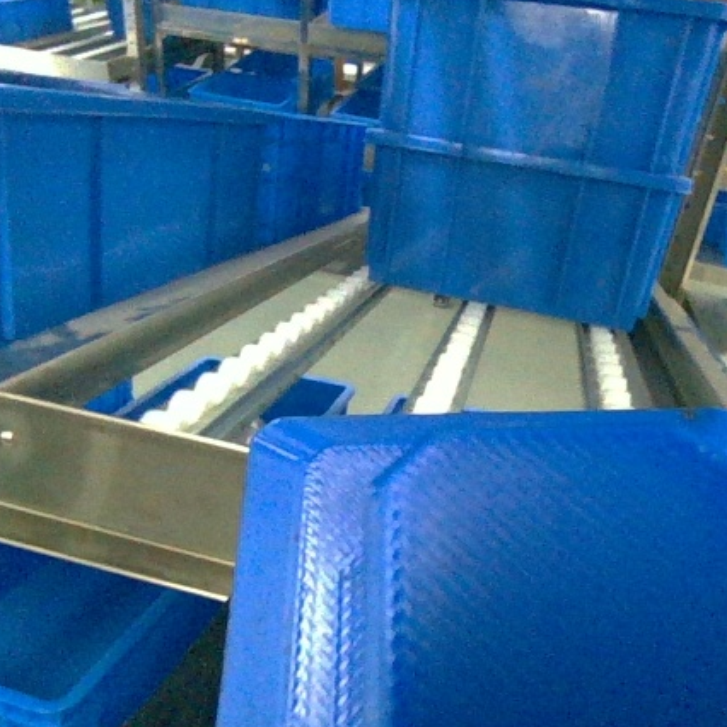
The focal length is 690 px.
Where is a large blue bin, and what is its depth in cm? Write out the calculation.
Position in the image: (524, 195)
Opposite edges: (383, 129), (685, 167)
Apparent size = sqrt((685 - 383)^2 + (167 - 129)^2) = 304 px
Physical size: about 32.1 cm
Depth = focal length * physical size / apparent size = 690 * 32.1 / 304 = 72.9 cm
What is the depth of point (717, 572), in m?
0.067
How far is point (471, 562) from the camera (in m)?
0.070
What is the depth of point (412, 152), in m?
0.755
